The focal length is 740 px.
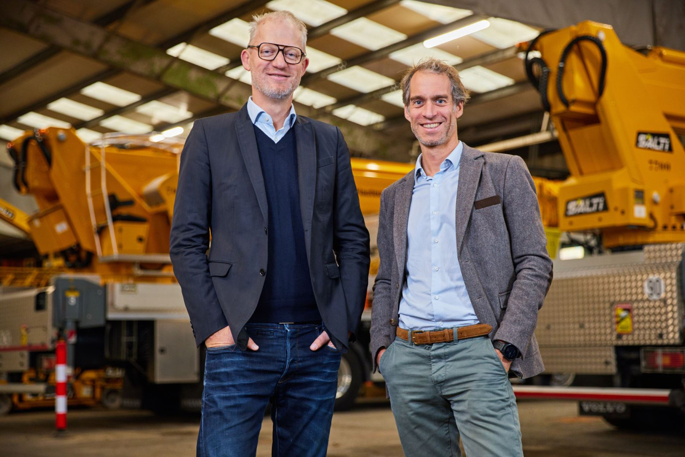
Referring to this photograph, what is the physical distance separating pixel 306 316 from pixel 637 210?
3.99m

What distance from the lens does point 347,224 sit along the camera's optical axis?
2.65 metres

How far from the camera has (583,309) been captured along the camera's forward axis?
5.48 meters

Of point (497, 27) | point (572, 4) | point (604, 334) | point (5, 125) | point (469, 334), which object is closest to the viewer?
point (469, 334)

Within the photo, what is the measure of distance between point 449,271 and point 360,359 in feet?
23.6

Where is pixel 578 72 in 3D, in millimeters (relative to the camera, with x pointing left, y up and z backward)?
(-1822, 1202, -5719)

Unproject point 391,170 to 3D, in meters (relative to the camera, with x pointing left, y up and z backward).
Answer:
(-0.70, 0.83, -10.56)

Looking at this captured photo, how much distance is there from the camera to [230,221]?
7.90 feet

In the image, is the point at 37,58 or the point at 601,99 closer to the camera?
the point at 601,99

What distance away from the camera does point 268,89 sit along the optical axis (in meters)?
2.50

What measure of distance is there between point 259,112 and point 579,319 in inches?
148

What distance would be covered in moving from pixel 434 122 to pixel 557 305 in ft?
11.6

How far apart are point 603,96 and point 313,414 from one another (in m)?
4.19

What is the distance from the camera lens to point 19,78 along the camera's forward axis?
17.2 meters

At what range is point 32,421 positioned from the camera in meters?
9.66

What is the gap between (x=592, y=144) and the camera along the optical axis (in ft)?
19.4

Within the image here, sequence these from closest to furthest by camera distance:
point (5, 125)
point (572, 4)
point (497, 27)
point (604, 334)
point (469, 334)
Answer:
point (469, 334), point (604, 334), point (572, 4), point (497, 27), point (5, 125)

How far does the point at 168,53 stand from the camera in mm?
15594

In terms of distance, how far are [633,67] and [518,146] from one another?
11584 mm

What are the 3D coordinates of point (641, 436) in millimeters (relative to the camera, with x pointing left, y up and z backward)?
(-2726, -1894, -6750)

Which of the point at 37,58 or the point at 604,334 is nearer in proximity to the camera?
the point at 604,334

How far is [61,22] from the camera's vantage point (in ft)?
44.9

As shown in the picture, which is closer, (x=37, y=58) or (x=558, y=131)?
(x=558, y=131)
